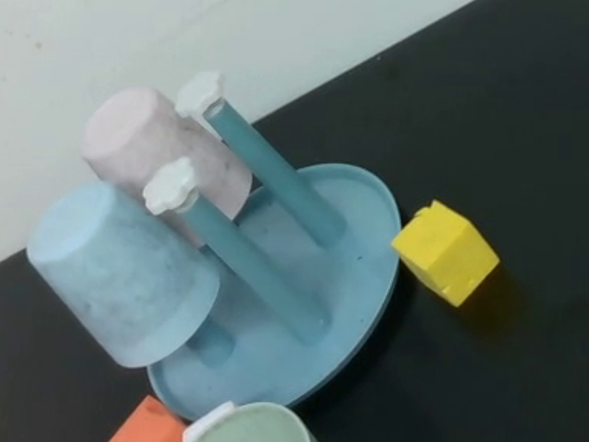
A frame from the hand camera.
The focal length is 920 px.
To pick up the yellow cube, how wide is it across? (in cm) Maybe 4.0 centimetres.
